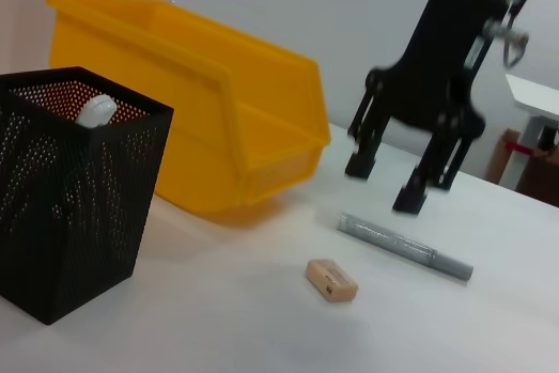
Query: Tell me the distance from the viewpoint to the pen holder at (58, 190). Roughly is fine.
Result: about 316 millimeters
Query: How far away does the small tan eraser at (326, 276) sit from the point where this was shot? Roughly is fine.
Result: about 442 millimeters
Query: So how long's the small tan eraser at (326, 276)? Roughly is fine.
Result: about 38 millimeters
